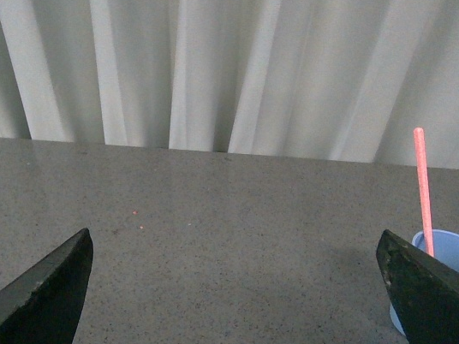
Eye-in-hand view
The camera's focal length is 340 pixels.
Along the gripper's forward direction, how far do the fingertips have left to the blue cup at x=454, y=250? [cm] 18.2 cm
Can you confirm the blue cup at x=454, y=250 lies to the right of the end effector? Write 1 for yes and 0 for no. 1
In the gripper frame, how far must I translate up or down so I'm aligned with the blue cup at x=454, y=250? [cm] down: 17.6 cm
